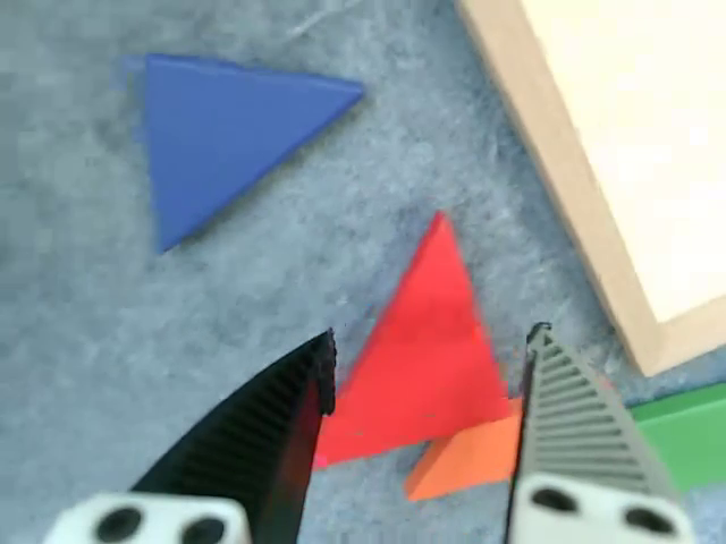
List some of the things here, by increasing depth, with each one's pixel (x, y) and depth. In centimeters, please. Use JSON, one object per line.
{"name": "blue triangle block", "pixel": [213, 128], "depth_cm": 11.2}
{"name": "wooden tray", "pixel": [619, 105], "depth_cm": 12.0}
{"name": "red triangle block", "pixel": [428, 370], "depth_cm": 14.8}
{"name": "green block", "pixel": [687, 430], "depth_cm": 15.8}
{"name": "orange block", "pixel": [484, 452], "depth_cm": 16.4}

